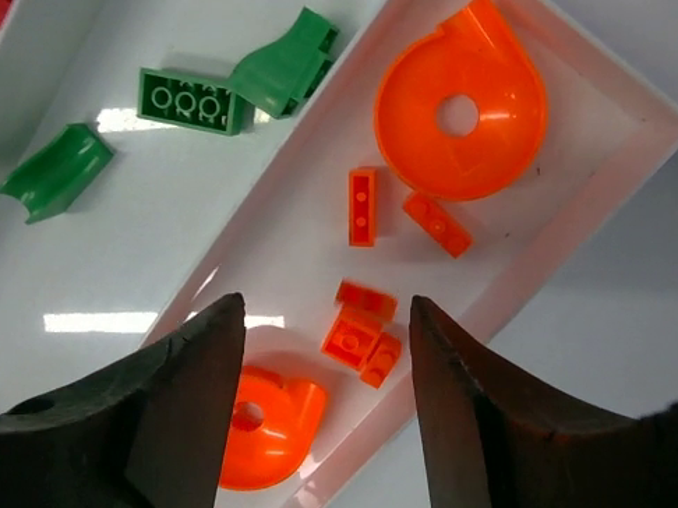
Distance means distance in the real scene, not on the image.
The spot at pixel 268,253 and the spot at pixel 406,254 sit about 4.8 centimetres from each other.
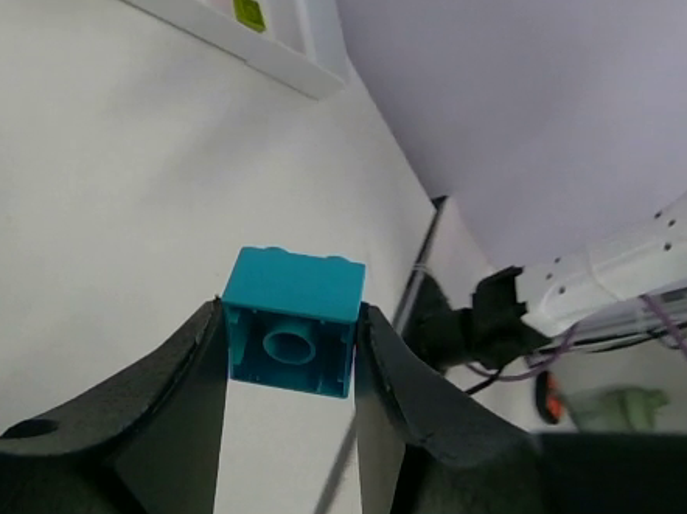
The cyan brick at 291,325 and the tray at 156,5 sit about 43.6 centimetres from each other.
